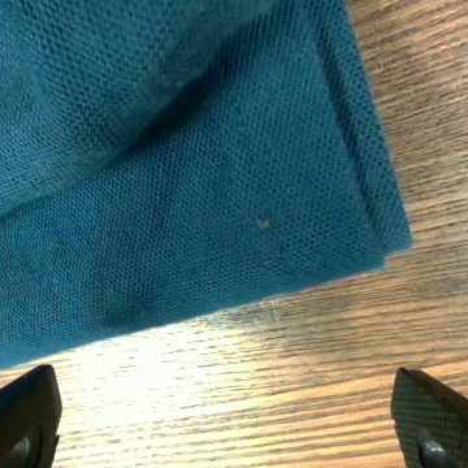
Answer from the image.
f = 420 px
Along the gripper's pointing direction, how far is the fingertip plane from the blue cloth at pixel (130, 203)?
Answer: 0.8 inches
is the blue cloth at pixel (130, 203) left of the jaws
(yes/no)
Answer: Yes
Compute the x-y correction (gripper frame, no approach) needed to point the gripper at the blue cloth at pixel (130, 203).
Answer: Left: 1.0 inches, up: 1.4 inches
